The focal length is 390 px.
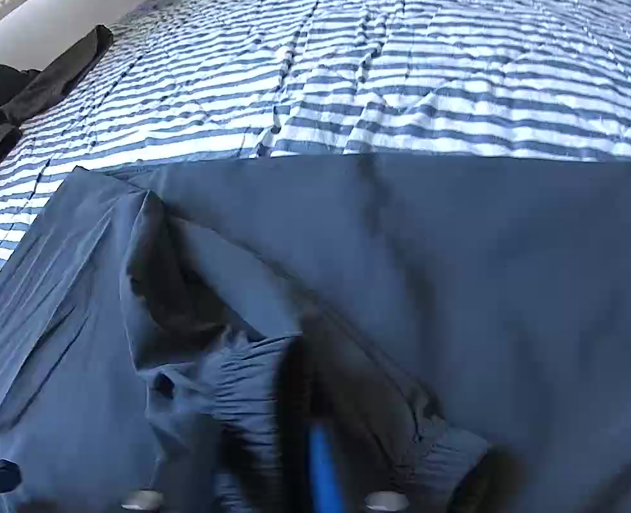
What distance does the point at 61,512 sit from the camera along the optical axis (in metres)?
0.129

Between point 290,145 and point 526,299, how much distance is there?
0.161m

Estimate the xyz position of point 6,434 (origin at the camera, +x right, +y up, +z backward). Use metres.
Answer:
(-0.178, -0.097, -0.159)

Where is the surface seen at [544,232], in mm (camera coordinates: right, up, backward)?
(95, 14, -145)

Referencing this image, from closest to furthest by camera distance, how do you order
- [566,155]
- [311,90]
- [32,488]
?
[32,488] → [566,155] → [311,90]

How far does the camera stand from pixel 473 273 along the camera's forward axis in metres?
0.152

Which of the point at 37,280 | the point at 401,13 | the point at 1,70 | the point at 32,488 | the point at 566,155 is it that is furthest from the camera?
the point at 1,70

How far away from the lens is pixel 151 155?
282 mm

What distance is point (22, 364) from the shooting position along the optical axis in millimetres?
187

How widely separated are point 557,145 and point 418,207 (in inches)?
4.32

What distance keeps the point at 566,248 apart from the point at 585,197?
0.025 m

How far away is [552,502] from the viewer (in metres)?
0.096

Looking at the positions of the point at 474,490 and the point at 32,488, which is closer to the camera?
the point at 474,490

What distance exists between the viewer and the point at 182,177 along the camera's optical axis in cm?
23.4

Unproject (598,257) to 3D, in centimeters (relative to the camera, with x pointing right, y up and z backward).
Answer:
(11.6, 0.5, -13.1)

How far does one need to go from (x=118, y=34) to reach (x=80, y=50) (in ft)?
0.332

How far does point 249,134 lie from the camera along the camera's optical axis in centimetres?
25.8

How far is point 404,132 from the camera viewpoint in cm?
22.6

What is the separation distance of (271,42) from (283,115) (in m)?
0.154

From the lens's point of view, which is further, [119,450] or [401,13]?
[401,13]

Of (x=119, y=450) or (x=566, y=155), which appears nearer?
(x=119, y=450)

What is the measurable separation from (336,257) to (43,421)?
6.89 inches

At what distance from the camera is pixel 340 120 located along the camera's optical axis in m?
0.245
